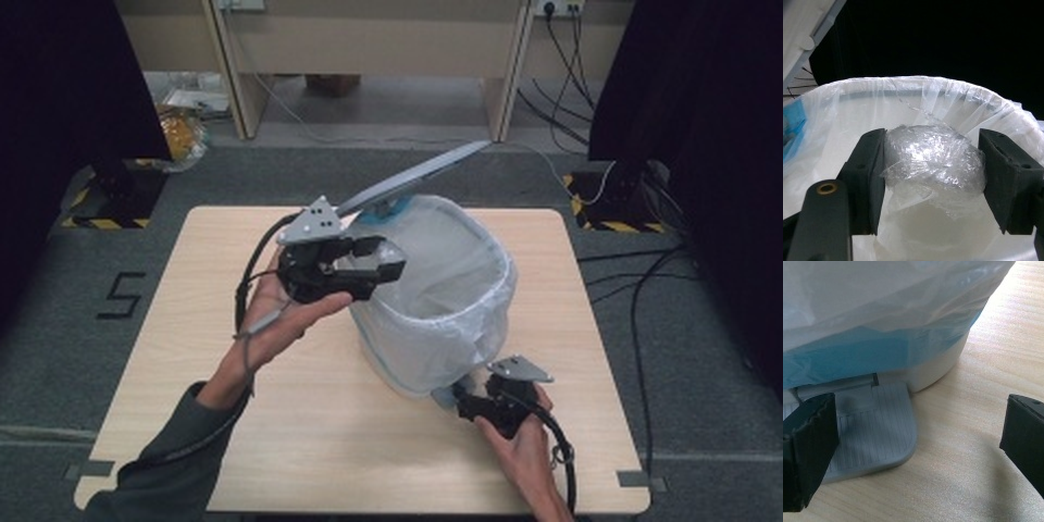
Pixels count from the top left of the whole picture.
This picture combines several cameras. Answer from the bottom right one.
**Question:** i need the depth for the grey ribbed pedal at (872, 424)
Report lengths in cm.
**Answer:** 9.8 centimetres

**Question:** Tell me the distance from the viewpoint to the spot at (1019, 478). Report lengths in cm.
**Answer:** 10.8 centimetres

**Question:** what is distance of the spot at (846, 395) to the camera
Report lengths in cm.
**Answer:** 10.4 centimetres

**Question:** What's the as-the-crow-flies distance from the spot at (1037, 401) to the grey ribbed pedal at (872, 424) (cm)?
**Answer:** 6.3 centimetres

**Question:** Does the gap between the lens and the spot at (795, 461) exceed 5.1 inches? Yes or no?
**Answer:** no

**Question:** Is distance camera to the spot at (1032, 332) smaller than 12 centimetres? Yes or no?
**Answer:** no

